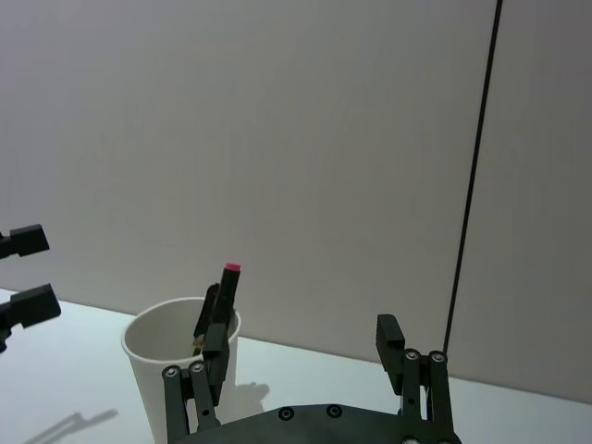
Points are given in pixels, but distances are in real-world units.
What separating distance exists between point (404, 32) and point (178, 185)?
28.4cm

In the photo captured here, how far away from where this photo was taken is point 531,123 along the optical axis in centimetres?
29.3

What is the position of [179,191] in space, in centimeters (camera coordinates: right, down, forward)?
(-13.3, -3.7, 42.8)

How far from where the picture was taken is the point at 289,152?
36.9 cm

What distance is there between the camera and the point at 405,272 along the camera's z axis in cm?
36.8

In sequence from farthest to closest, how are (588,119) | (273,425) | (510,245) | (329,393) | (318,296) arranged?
(318,296) > (329,393) > (510,245) > (588,119) > (273,425)

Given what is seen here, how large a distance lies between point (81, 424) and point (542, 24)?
512 mm

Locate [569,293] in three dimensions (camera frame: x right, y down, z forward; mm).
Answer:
(249, 64, 324)

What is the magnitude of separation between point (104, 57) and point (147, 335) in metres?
0.310

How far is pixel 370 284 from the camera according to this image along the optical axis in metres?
0.385

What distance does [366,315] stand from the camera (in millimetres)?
398

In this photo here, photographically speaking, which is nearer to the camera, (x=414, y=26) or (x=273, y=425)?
(x=273, y=425)

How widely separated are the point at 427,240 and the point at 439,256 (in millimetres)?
20

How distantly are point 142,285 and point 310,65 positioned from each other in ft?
1.169

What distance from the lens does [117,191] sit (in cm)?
45.9

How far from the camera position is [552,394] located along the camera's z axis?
1.177 ft

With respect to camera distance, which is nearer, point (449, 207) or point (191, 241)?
point (449, 207)

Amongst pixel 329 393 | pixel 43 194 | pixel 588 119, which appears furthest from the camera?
pixel 43 194

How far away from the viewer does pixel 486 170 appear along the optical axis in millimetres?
315

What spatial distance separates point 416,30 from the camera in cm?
29.9

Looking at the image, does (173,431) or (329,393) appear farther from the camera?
(329,393)

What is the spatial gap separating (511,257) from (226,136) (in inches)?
11.92

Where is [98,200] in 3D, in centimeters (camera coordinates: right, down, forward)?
(-25.4, -2.9, 47.3)
